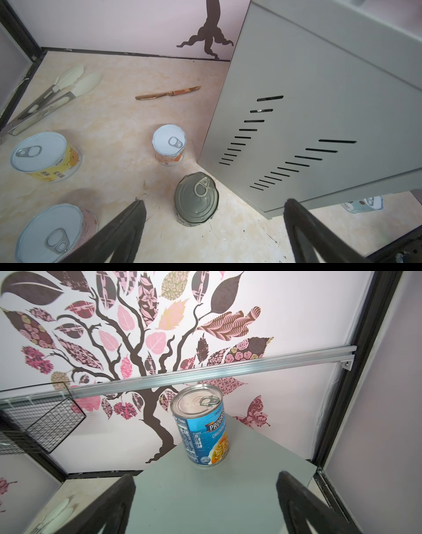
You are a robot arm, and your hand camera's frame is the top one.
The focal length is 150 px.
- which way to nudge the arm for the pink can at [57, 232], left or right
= left
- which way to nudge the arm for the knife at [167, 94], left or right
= left
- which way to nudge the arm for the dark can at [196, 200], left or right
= left
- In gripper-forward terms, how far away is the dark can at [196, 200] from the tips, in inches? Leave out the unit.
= 3.9
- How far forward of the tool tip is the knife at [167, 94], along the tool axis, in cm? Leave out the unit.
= 41.2
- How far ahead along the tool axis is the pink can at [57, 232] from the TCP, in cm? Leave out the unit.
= 6.9
